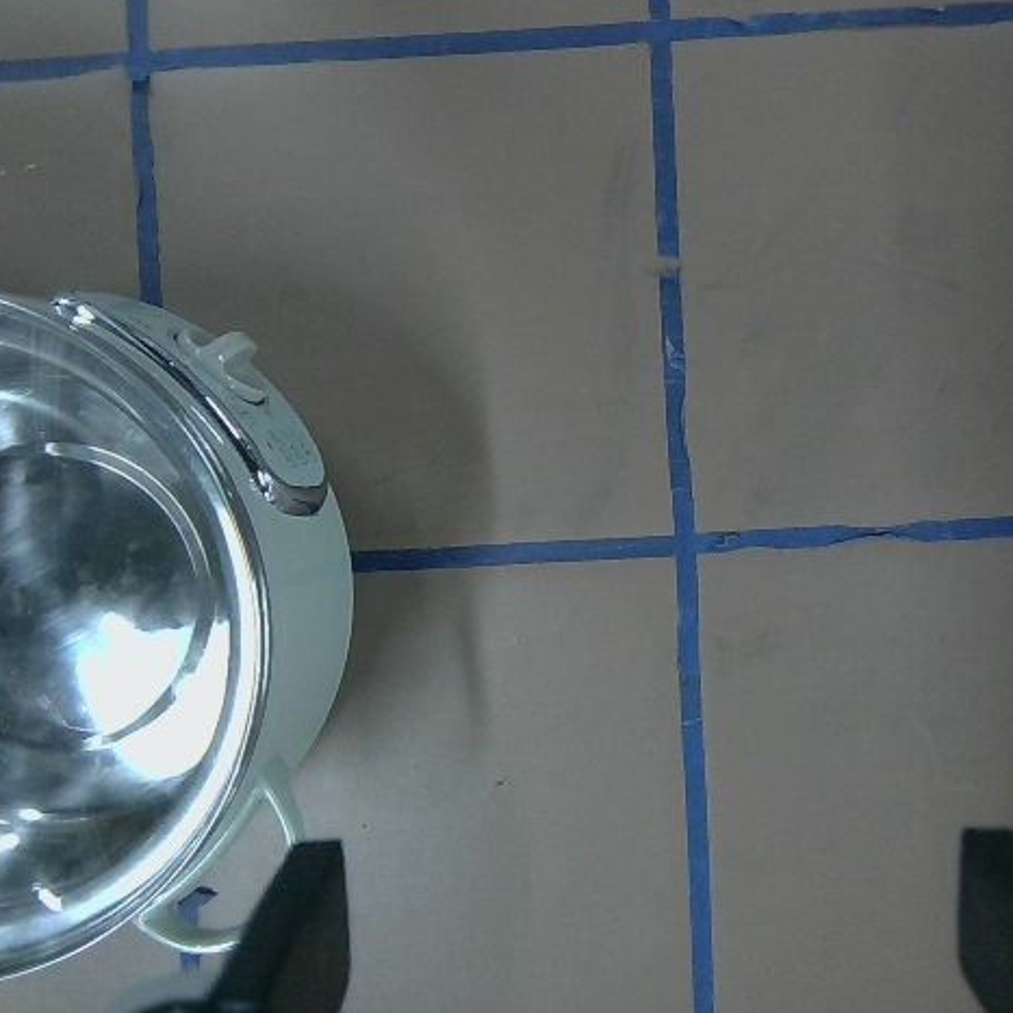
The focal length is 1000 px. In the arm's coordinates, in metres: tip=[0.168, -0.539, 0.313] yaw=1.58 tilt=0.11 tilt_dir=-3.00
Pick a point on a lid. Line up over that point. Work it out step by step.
Lid: pixel (68, 667)
Where the gripper would land: (609, 627)
Gap right in the image ≈ -0.234 m
Gap up in the image ≈ -0.009 m
Image right, in the arm's axes = (cos(yaw), sin(yaw)) = (cos(1.58), sin(1.58)) = (-0.009, 1.000)
Image up, in the arm's axes = (-sin(yaw), cos(yaw)) = (-1.000, -0.009)
Move = gap right × image right + gap up × image up = -0.234 × (-0.009, 1.000) + (-0.009) × (-1.000, -0.009) = (0.011, -0.234) m
New position = tip + move = (0.168, -0.539) + (0.011, -0.234) = (0.179, -0.773) m
Length of the move = √(0.011² + (-0.234)²) = 0.234 m
Lined up before the move (within 0.02 m)? 0.234 ≥ 0.02, so no
